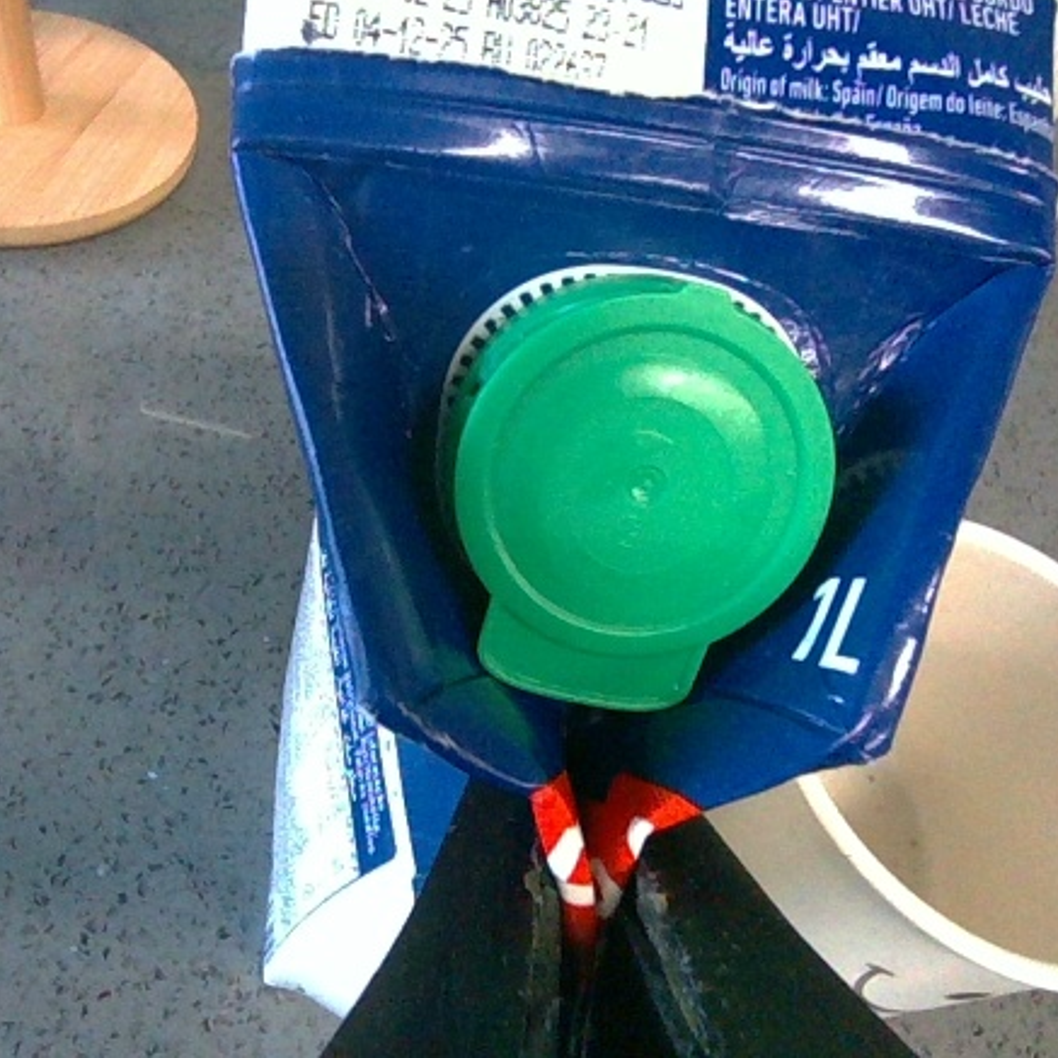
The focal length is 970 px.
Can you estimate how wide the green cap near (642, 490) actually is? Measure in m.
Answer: Looks like 0.031 m.
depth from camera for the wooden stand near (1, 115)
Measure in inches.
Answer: The camera is 13.2 in from the wooden stand near (1, 115).
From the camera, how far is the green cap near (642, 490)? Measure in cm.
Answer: Maybe 7.7 cm.
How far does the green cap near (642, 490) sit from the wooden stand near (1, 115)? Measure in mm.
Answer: Around 337 mm, point to point.
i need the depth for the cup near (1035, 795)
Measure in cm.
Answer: The camera is 22.0 cm from the cup near (1035, 795).
